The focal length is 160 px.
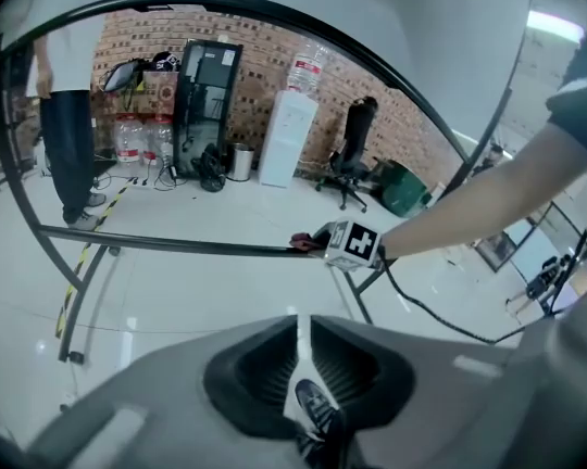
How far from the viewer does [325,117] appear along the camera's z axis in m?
1.425

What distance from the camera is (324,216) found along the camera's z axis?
1.310m

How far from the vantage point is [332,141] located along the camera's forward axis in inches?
62.80

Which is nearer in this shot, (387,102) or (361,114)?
(361,114)

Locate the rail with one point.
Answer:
(182, 245)

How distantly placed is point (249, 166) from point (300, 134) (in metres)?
0.493

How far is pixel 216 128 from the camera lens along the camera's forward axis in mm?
968

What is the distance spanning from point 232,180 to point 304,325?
118.0cm

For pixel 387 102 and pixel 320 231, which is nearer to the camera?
pixel 320 231

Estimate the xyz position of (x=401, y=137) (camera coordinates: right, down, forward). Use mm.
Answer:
(1419, -1304, 1758)

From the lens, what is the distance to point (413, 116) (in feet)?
5.231

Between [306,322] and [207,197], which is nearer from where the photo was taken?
[306,322]

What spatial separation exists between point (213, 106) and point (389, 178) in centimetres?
199.8

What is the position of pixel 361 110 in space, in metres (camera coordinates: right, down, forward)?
(0.541, -1.015, 1.093)

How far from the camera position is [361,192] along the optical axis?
2056 millimetres

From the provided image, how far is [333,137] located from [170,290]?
184.7cm

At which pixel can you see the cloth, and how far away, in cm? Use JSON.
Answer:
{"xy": [306, 243], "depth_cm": 37.4}

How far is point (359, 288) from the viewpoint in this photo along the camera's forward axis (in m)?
0.780

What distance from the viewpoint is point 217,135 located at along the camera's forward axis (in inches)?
39.33
